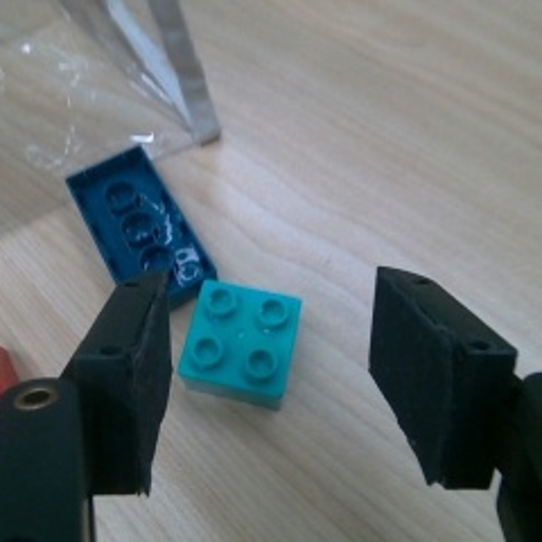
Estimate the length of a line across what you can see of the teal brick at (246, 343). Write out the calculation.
Physical span ≈ 3.1 cm
Opposite edges: (189, 329), (292, 355)
Span in pixels = √((292 − 189)² + (355 − 329)²) = 106 px
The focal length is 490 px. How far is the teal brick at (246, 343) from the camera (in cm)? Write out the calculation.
Distance = focal length × physical span / span in pixels = 490 × 3.1 / 106 = 14.3 cm
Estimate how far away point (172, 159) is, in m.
0.200
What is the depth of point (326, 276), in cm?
17.4
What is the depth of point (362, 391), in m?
0.156
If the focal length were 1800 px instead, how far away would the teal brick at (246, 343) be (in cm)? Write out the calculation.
Distance = focal length × physical span / span in pixels = 1800 × 3.1 / 106 = 52.6 cm
